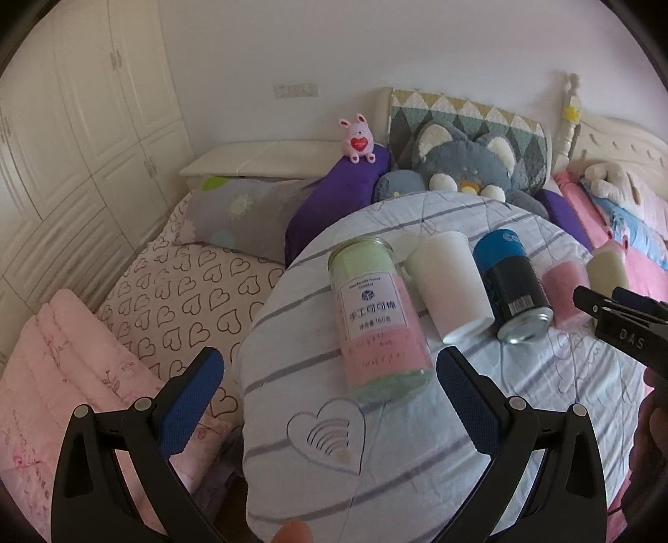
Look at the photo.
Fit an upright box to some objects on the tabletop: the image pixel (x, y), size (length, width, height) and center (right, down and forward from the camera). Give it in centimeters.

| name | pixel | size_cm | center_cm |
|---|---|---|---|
| clear plastic jar | [385, 350] | [12.5, 5.6, 6.1] | [3.1, 3.9, 20.5] |
| white cup | [442, 267] | [8.3, 5.5, 6.4] | [10.1, 2.0, 21.5] |

